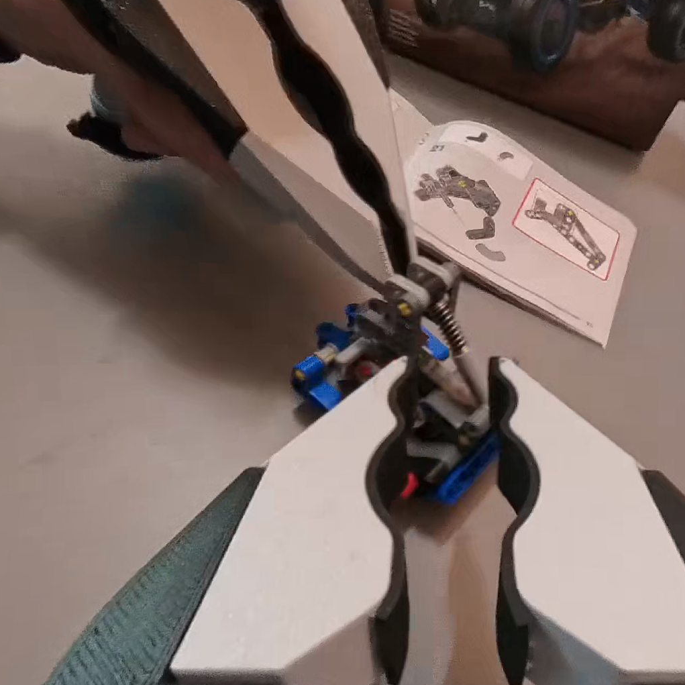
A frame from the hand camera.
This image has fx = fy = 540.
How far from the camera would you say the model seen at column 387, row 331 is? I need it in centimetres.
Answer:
17.7 centimetres
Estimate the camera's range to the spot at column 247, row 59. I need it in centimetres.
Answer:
17.4 centimetres
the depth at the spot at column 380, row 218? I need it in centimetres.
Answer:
19.0 centimetres
